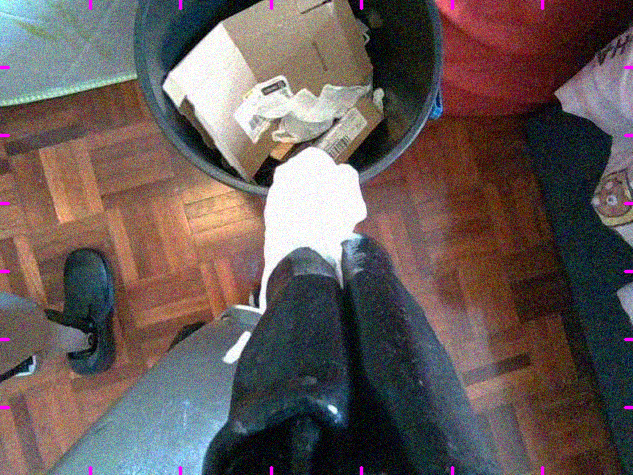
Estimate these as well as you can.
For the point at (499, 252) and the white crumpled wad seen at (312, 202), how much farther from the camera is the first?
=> 0.590 meters, approximately.
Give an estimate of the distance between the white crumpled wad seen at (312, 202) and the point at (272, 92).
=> They're about 0.409 meters apart.
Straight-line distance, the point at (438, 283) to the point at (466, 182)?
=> Approximately 0.182 meters.
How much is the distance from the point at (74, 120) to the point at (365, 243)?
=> Best guess: 0.712 meters.
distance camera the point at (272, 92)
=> I'd estimate 0.479 meters.
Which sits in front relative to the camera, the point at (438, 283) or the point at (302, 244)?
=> The point at (302, 244) is closest.
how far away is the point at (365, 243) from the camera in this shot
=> I'd say 0.092 meters.
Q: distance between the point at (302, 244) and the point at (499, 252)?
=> Estimated: 0.688 meters.
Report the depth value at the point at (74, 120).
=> I'd say 0.647 meters.
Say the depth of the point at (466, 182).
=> I'd say 0.688 meters.
